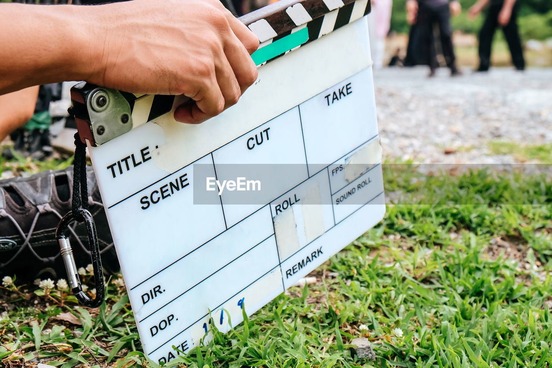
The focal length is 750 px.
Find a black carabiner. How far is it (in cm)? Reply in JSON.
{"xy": [71, 259], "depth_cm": 66.2}
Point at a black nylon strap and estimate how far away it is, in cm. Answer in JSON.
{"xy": [80, 179], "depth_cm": 66.2}
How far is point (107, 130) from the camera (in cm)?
61.2
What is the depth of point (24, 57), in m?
0.587
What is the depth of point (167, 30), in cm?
61.7
